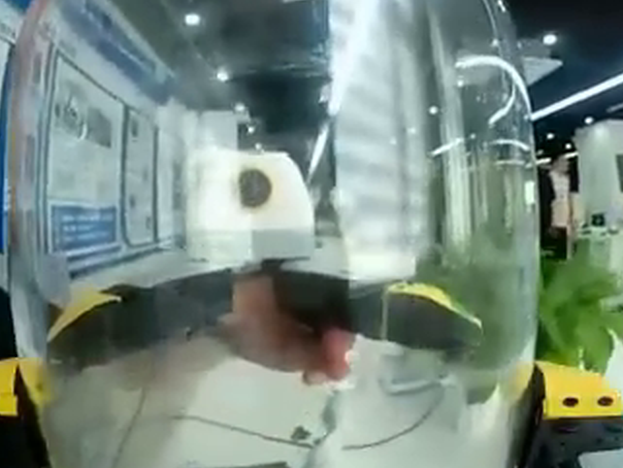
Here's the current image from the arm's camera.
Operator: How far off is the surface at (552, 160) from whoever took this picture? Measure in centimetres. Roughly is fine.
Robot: Approximately 466 cm.
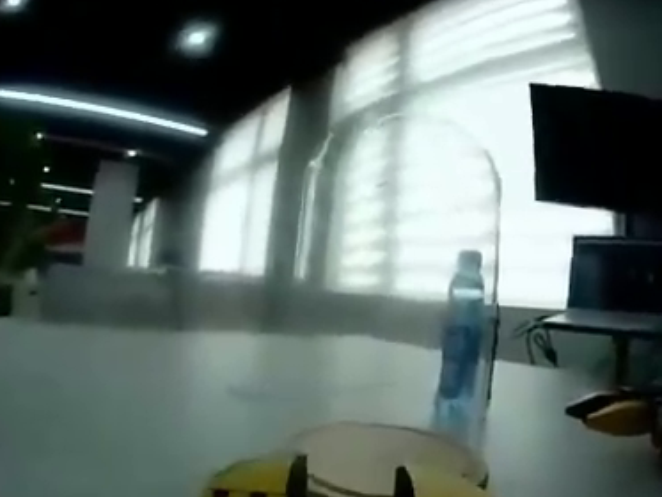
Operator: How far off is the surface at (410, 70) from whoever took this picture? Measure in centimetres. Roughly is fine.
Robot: Approximately 213 cm.
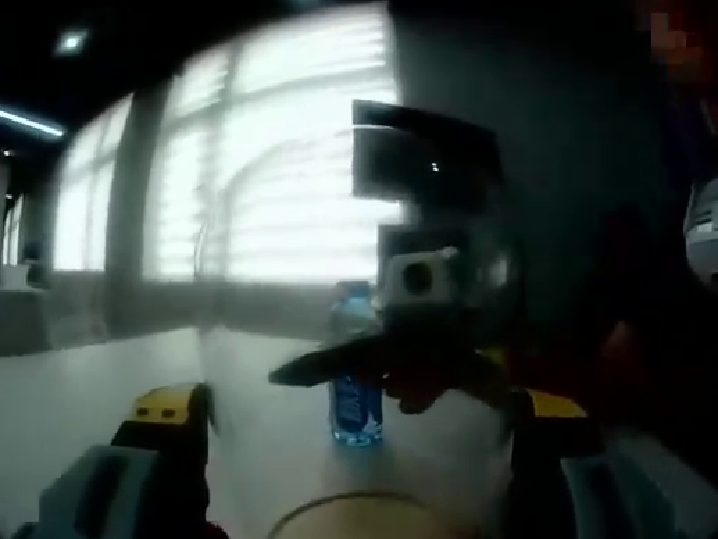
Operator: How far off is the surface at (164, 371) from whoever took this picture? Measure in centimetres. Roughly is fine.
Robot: Approximately 53 cm.
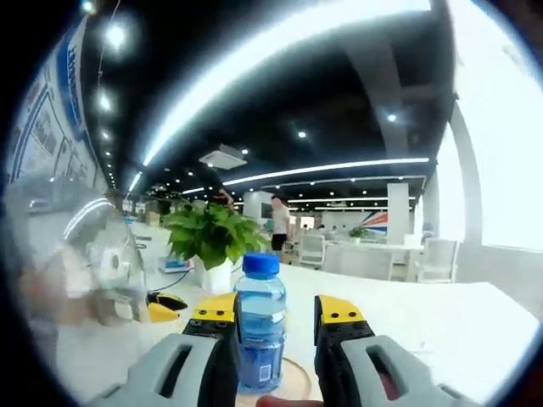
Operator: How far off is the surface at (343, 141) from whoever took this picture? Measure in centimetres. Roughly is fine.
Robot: Approximately 312 cm.
